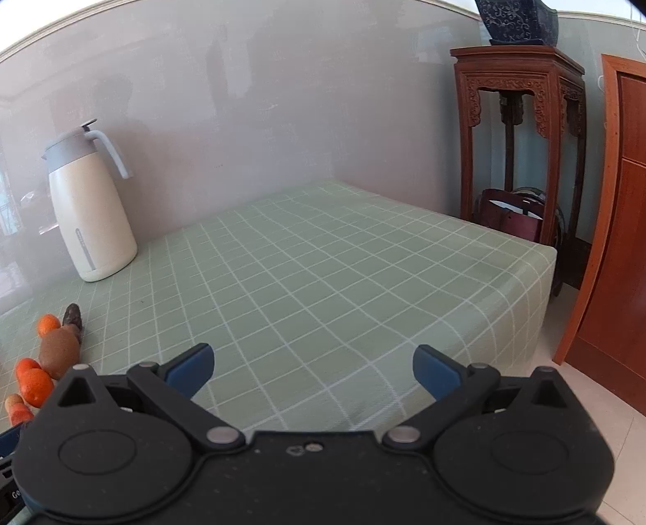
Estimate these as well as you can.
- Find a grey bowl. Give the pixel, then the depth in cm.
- I don't see the grey bowl anywhere in the frame.
- What's the camera depth reading for the carved wooden stand? Use a full sentence.
- Judging by eye, the carved wooden stand is 49.6 centimeters from the camera.
- Estimate the distance from the camera to pixel 535,91. Use a full sentence.
- In this image, the depth of pixel 535,91 is roughly 49.4 centimeters.
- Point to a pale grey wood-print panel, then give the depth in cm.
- There isn't a pale grey wood-print panel in this view.
- Which of pixel 269,25 and pixel 577,261 is at the greater distance from the camera? Use a full sentence.
- When pixel 269,25 and pixel 577,261 are compared by camera distance, the farther is pixel 577,261.
